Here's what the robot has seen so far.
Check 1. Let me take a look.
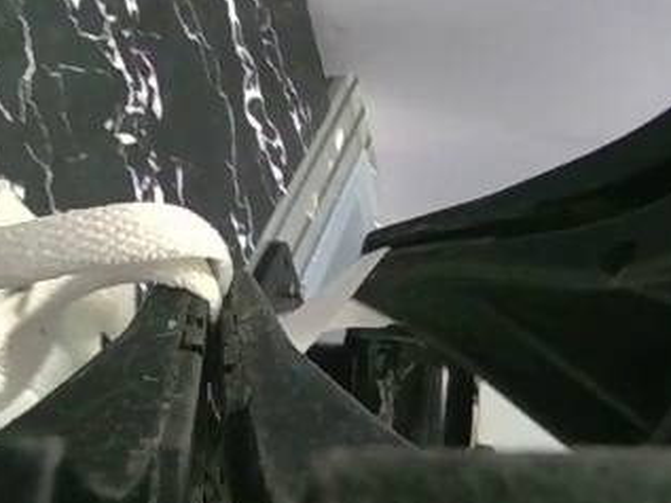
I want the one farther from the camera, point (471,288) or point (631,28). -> Point (631,28)
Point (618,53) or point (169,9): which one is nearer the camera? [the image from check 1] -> Point (169,9)
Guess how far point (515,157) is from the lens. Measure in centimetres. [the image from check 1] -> About 73.0 cm
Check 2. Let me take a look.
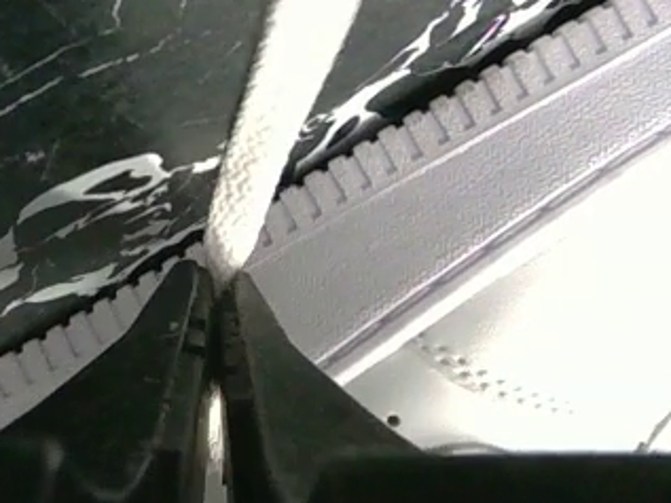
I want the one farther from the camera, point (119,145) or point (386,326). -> Point (386,326)
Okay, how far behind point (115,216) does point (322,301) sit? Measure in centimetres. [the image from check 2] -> About 2.1 cm
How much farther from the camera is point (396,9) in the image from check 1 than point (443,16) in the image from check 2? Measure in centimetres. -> 53.4 cm
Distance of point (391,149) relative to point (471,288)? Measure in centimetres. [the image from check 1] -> About 54.6 cm
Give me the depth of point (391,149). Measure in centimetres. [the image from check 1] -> About 75.8 cm
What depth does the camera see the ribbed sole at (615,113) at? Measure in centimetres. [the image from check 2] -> About 15.1 cm
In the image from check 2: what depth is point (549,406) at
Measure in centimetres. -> About 17.4 cm
